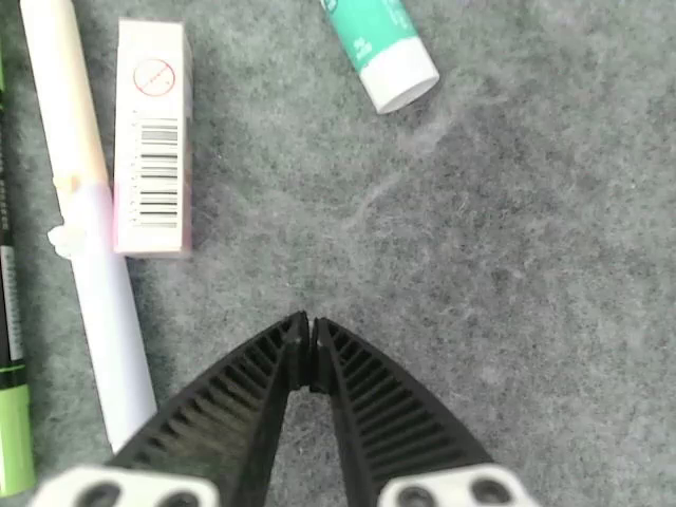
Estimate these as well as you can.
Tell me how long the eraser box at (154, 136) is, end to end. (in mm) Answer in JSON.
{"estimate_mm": 68}
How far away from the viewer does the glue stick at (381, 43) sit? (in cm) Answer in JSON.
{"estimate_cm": 14.6}
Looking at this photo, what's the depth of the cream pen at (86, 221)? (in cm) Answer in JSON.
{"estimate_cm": 13.3}
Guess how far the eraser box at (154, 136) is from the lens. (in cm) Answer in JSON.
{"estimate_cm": 13.8}
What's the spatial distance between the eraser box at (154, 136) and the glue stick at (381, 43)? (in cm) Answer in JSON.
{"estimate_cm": 7.3}
